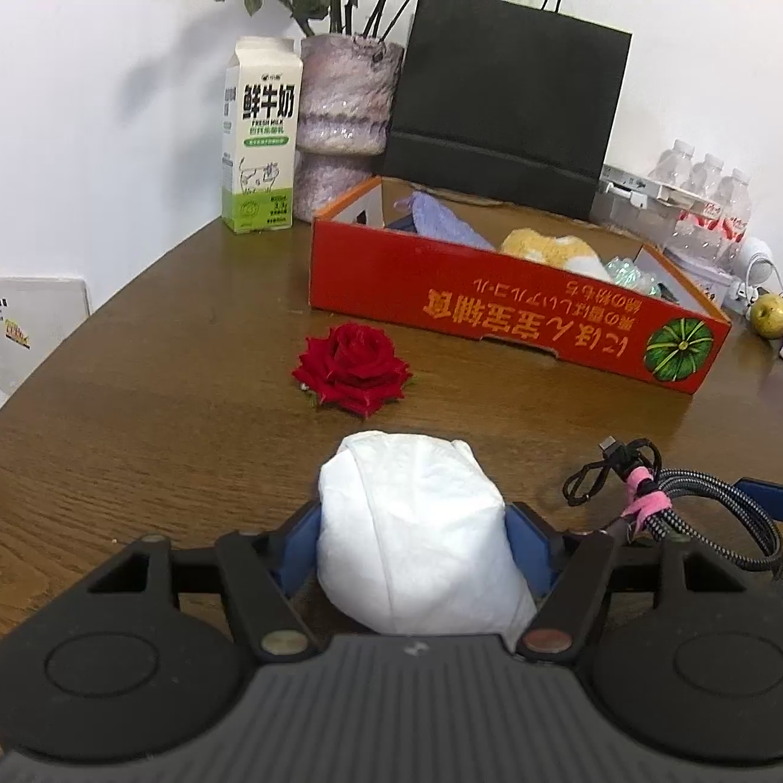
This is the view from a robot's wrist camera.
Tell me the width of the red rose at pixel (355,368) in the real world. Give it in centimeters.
Looks like 5.3 centimeters.
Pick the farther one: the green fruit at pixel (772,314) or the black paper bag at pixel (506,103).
The green fruit is more distant.
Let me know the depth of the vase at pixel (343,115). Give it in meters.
The camera is 0.418 meters from the vase at pixel (343,115).
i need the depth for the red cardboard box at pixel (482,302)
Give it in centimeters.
Close to 30.6 centimeters.
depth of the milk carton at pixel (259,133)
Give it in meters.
Roughly 0.398 meters from the viewpoint.
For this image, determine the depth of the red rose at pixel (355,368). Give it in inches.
The camera is 9.0 inches from the red rose at pixel (355,368).
